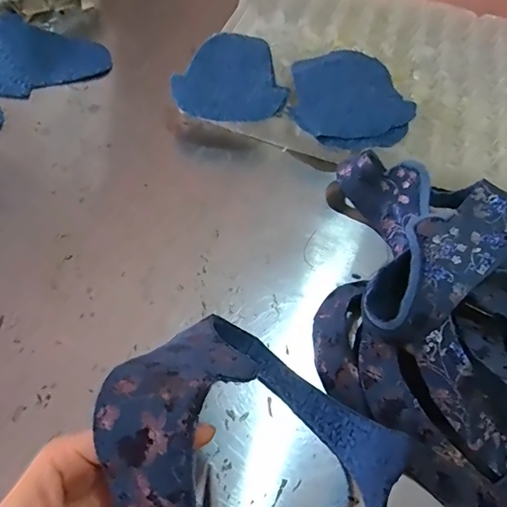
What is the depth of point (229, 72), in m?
0.502
